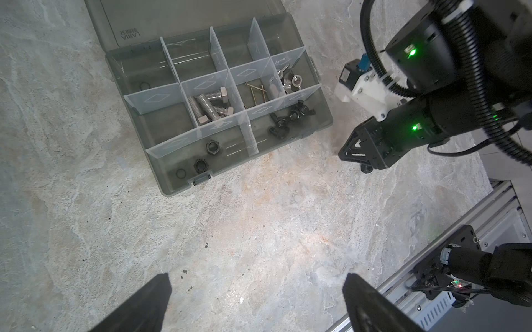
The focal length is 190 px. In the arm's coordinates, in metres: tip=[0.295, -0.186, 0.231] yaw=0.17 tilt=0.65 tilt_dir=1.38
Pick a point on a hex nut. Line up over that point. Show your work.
Hex nut: pixel (213, 145)
Spot straight below the gripper: (219, 229)
Gap right in the image ≈ -0.013 m
Gap up in the image ≈ 0.130 m
Image right, in the arm's axes = (cos(yaw), sin(yaw)) = (cos(0.17), sin(0.17)) = (0.986, 0.169)
Image up, in the arm's axes = (-sin(yaw), cos(yaw)) = (-0.169, 0.986)
Move = gap right × image right + gap up × image up = -0.013 × (0.986, 0.169) + 0.130 × (-0.169, 0.986) = (-0.035, 0.126) m
Goal = tip + move = (0.295, -0.186) + (-0.035, 0.126) = (0.260, -0.060) m
Length of the move = √((-0.035)² + 0.126²) = 0.131 m
Already lined up (within 0.02 m)? 0.131 ≥ 0.02, so no
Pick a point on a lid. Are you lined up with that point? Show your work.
Lid: pixel (128, 22)
Spot straight below the gripper: (219, 229)
Gap right in the image ≈ -0.147 m
Gap up in the image ≈ 0.302 m
Image right, in the arm's axes = (cos(yaw), sin(yaw)) = (cos(0.17), sin(0.17)) = (0.986, 0.169)
Image up, in the arm's axes = (-sin(yaw), cos(yaw)) = (-0.169, 0.986)
Move = gap right × image right + gap up × image up = -0.147 × (0.986, 0.169) + 0.302 × (-0.169, 0.986) = (-0.196, 0.273) m
Goal = tip + move = (0.295, -0.186) + (-0.196, 0.273) = (0.099, 0.087) m
Length of the move = √((-0.196)² + 0.273²) = 0.336 m
Lined up (within 0.02 m)? 0.336 ≥ 0.02, so no
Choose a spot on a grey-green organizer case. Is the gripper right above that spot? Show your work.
Grey-green organizer case: pixel (207, 60)
Spot straight below the gripper: (219, 229)
Gap right in the image ≈ -0.027 m
Gap up in the image ≈ 0.273 m
Image right, in the arm's axes = (cos(yaw), sin(yaw)) = (cos(0.17), sin(0.17)) = (0.986, 0.169)
Image up, in the arm's axes = (-sin(yaw), cos(yaw)) = (-0.169, 0.986)
Move = gap right × image right + gap up × image up = -0.027 × (0.986, 0.169) + 0.273 × (-0.169, 0.986) = (-0.073, 0.265) m
Goal = tip + move = (0.295, -0.186) + (-0.073, 0.265) = (0.222, 0.079) m
Length of the move = √((-0.073)² + 0.265²) = 0.275 m
Lined up (within 0.02 m)? 0.275 ≥ 0.02, so no
